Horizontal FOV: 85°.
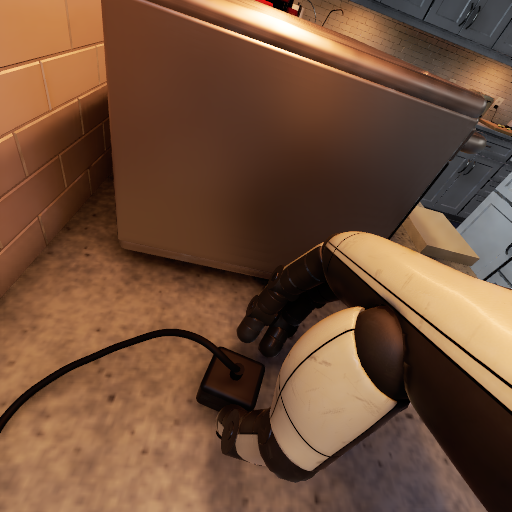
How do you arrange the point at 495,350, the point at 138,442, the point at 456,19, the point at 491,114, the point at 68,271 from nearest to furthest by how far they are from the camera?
the point at 495,350 < the point at 138,442 < the point at 68,271 < the point at 456,19 < the point at 491,114

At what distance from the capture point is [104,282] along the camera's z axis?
0.29 metres

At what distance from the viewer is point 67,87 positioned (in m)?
0.28

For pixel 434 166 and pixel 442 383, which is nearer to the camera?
pixel 442 383

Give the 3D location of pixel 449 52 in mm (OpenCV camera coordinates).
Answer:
(1744, -1835, 2520)

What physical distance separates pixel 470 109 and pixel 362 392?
22.2 cm

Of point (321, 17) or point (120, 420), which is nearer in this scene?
point (120, 420)

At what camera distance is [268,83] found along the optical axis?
0.19 m

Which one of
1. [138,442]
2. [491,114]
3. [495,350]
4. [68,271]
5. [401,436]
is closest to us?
[495,350]

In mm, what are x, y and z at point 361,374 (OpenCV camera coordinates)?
(35, 39, 92)

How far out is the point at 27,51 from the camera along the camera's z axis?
21.6 centimetres

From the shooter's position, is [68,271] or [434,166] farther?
[68,271]

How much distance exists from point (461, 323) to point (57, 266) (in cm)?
33.6

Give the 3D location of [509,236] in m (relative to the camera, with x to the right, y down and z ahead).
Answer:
(1.475, -0.113, 1.626)

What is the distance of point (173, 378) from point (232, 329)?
75mm

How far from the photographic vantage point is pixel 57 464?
0.18 meters

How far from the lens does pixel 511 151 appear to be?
2481 mm

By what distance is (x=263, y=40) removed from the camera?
0.18 meters

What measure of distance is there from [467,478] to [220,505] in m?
0.19

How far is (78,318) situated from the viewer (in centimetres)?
25.6

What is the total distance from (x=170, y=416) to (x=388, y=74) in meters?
0.30

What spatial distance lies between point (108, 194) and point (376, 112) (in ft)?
1.15

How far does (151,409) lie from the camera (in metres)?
0.22
